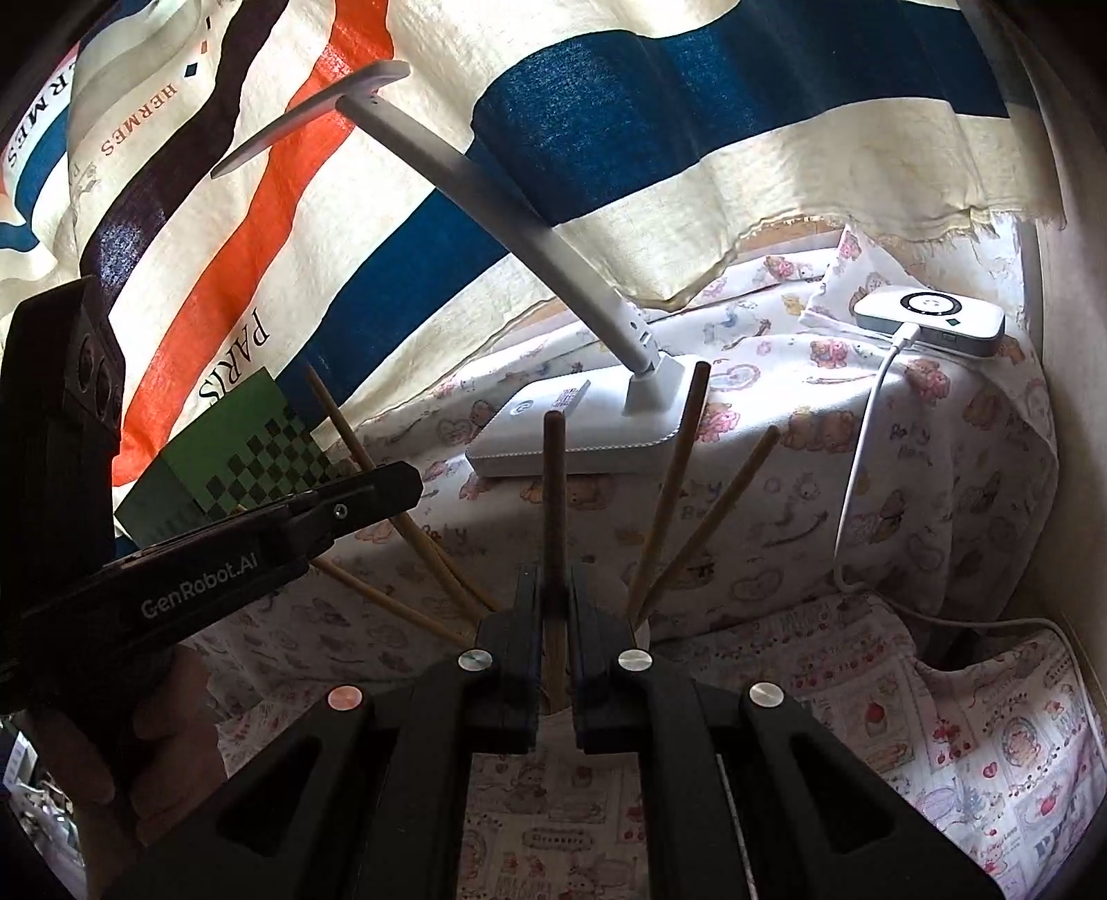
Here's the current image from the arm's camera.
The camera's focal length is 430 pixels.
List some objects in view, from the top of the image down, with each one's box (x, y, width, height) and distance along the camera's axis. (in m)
white desk lamp: [211, 61, 486, 416], 0.190 m
white electronic device: [466, 354, 231, 123], 0.190 m
green checkered box: [116, 369, 221, 178], 0.257 m

